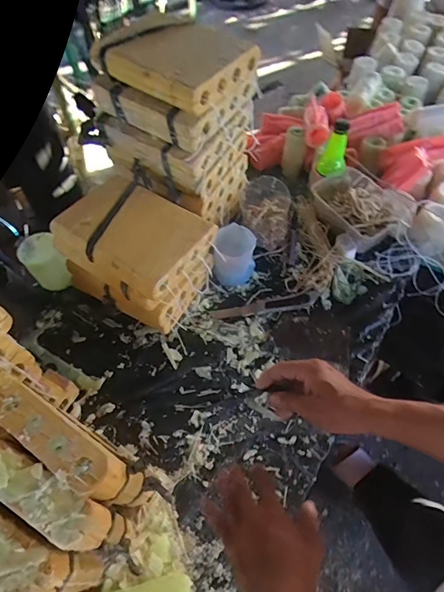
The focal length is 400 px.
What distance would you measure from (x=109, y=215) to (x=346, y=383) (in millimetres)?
443

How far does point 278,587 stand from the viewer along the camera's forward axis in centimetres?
38.2

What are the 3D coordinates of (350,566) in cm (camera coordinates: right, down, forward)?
(38.0, 79.6, 117.9)

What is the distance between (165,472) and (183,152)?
502mm

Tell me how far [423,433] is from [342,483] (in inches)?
38.41

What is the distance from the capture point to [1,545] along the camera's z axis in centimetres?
37.4

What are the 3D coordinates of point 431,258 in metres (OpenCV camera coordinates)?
(0.414, -0.074, 0.788)

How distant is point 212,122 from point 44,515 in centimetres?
57.6

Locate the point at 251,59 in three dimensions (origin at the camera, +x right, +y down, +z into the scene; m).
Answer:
(0.046, -0.372, 0.631)

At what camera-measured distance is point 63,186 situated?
1949 mm

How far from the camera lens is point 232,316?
2.463 ft

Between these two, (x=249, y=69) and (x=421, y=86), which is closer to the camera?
(x=249, y=69)

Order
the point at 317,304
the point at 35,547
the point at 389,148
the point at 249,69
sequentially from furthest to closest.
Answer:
the point at 389,148 → the point at 317,304 → the point at 249,69 → the point at 35,547

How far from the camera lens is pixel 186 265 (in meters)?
0.631

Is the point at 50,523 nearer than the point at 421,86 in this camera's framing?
Yes

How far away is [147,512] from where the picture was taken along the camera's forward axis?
22.09 inches

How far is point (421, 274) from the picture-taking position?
824 mm

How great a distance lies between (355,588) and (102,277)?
1162 millimetres

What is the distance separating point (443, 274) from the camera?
2.642ft

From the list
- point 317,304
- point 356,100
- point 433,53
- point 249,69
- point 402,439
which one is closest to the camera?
point 402,439

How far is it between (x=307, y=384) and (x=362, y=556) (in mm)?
1017

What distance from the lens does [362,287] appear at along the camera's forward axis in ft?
2.494

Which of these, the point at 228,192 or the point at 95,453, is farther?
the point at 228,192
